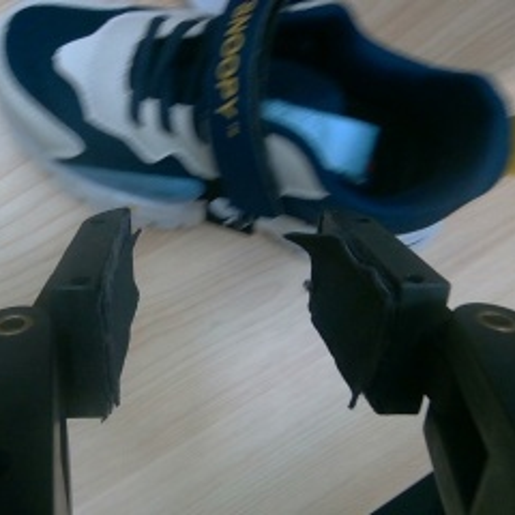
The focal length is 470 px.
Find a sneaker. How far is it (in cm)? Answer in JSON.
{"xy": [241, 116], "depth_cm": 15.2}
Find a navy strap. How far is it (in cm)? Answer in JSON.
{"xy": [245, 22], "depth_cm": 15.3}
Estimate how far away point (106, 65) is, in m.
0.19
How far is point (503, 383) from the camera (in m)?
0.06
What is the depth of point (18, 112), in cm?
19.6
